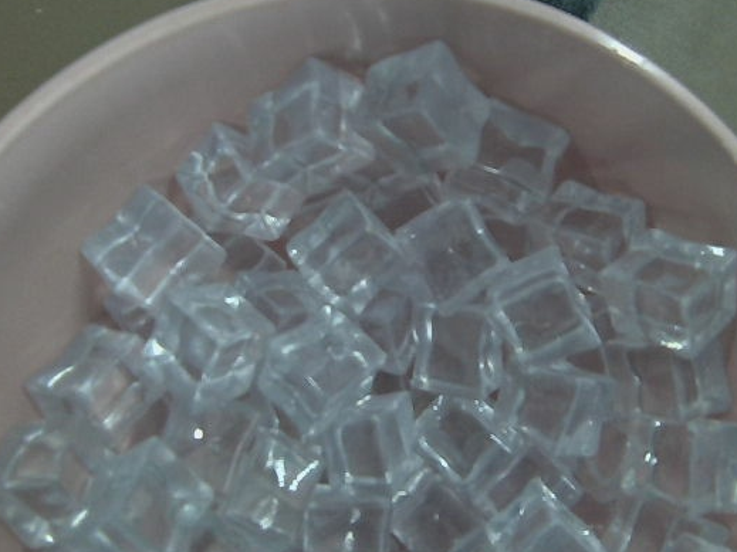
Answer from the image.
> Looking at this photo, what's the depth of point (571, 305)?
17.0 centimetres
> Is the distance from the camera to point (26, 135) smaller than the distance from the camera to point (554, 94)? Write 1 for yes and 0 for no.
1
> Which is closer: point (483, 450), point (283, 63)?
point (283, 63)
> At what distance from the camera does point (538, 538) appear?
16.8 centimetres
> Give an estimate of the distance between point (571, 305) and point (554, 94).
5.5 centimetres
> How far does point (41, 476) lie from the point of view of this shot?
15.8 centimetres
> How far apart, point to point, are point (41, 476) and point (483, 450)?
11.0 centimetres
